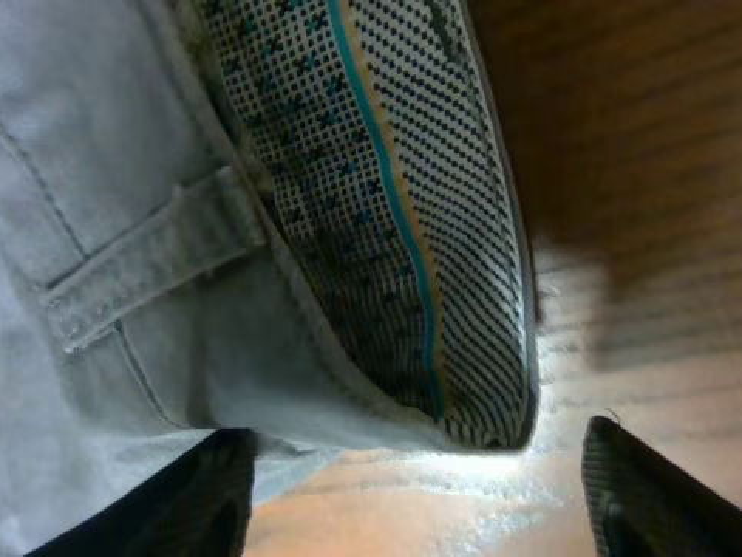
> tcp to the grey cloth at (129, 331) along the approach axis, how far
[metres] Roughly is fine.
0.03 metres.
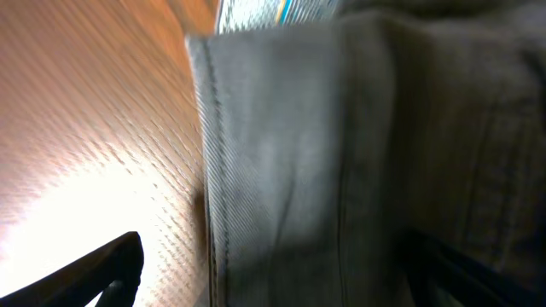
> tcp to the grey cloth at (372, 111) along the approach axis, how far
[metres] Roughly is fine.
0.03 metres.
